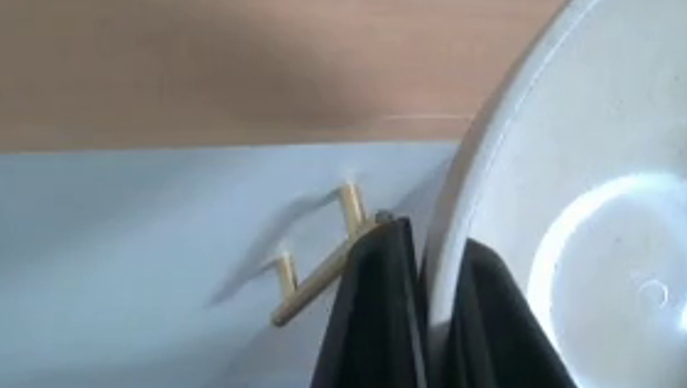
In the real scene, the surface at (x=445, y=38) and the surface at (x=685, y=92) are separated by 12.3 centimetres, point to point.
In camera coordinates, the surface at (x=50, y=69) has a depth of 20.5 centimetres.
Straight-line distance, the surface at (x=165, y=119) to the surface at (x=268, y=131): 2.9 centimetres.
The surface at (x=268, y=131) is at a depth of 22.6 centimetres.
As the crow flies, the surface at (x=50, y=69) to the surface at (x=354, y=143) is 8.6 centimetres.
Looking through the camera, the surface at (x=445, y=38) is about 27.0 centimetres away.
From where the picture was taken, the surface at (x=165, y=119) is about 21.3 centimetres away.
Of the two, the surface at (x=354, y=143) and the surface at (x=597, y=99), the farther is the surface at (x=354, y=143).
